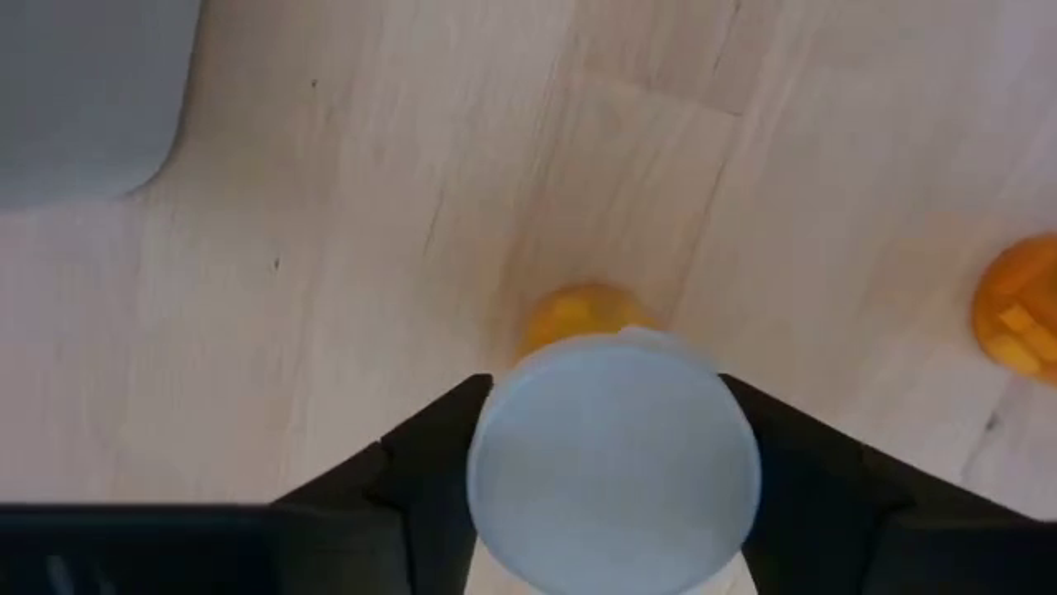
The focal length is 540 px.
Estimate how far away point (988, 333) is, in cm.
14.4
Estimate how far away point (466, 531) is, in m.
0.084
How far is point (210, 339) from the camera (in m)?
0.152
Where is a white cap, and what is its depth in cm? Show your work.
Pixel: (615, 473)
Edges: (469, 461), (758, 461)
Size in the image = 758 - 469 = 289 px
Real size ~ 4.2 cm
Depth = focal length * real size / size in the image = 540 * 4.2 / 289 = 7.8 cm
